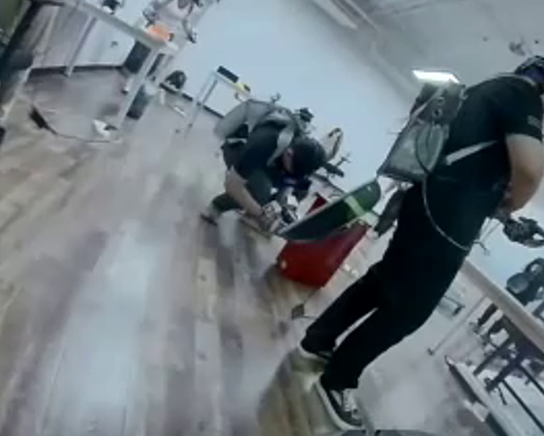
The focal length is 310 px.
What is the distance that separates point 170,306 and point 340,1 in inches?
232.29

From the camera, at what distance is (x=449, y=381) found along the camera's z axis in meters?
1.739

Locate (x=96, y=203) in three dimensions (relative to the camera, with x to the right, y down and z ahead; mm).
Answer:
(-857, -90, 1537)

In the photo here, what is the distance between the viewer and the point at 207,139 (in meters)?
4.167

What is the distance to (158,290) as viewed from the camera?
123.5 cm

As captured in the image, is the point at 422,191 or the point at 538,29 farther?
the point at 538,29

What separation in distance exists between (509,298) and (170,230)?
1.731m

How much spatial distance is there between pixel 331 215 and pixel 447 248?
404 mm

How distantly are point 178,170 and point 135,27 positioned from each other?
114.5 centimetres

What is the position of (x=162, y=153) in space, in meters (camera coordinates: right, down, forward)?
(-0.914, -0.538, 2.702)

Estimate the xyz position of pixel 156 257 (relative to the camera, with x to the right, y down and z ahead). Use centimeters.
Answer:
(-52.1, 16.3, 142.6)

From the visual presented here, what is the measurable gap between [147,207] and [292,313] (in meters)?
0.975

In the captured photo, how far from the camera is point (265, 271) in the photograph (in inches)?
72.67

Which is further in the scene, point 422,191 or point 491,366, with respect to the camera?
point 491,366

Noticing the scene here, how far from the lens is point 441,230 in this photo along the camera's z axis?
0.897 meters

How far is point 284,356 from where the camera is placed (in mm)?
1236

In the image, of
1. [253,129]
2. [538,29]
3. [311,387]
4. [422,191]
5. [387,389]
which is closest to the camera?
[422,191]

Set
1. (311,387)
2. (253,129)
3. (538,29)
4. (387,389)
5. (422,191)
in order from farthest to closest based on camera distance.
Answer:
(538,29) > (253,129) > (387,389) > (311,387) > (422,191)

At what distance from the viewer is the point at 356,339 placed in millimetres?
1063

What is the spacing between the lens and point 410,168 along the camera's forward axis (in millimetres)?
983

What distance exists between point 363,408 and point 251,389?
53.1 centimetres

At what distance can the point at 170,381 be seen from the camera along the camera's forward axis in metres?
0.883

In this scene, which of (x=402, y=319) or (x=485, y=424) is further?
(x=485, y=424)
